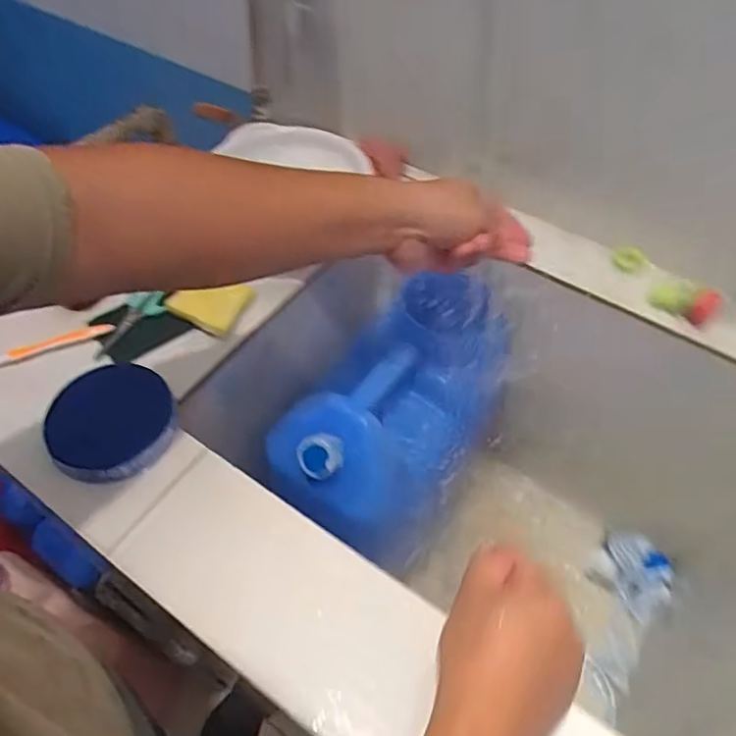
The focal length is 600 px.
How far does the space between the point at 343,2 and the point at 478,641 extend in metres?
0.711

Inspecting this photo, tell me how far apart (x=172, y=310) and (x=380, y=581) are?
1.209ft

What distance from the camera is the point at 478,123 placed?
75.9 cm

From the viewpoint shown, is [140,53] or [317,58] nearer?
[317,58]

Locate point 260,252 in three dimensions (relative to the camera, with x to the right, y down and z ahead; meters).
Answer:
(-0.078, -0.084, 0.437)

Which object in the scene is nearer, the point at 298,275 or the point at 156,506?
the point at 156,506

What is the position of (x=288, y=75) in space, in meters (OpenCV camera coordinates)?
(-0.118, -0.433, 0.892)

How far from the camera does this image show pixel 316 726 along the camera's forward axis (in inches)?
17.46

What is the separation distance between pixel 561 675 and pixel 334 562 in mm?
229

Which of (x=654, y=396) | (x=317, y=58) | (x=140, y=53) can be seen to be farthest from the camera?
(x=140, y=53)

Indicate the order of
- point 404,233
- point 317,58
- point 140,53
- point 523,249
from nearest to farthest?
point 404,233 < point 523,249 < point 317,58 < point 140,53

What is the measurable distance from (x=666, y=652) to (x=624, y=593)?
105mm

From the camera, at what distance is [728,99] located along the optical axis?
551mm

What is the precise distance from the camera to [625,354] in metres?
0.697

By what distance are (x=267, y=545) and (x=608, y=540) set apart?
0.610 meters

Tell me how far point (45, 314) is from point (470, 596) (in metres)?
0.589

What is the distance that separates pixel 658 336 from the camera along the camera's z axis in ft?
2.206

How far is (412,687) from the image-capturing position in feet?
1.482

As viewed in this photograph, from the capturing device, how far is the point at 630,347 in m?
0.690

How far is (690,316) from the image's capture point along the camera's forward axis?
66.7cm

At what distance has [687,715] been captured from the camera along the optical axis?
73.3 centimetres

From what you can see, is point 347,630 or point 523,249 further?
point 523,249

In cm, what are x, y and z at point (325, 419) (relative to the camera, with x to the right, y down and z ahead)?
(-4.3, 5.2, 60.3)
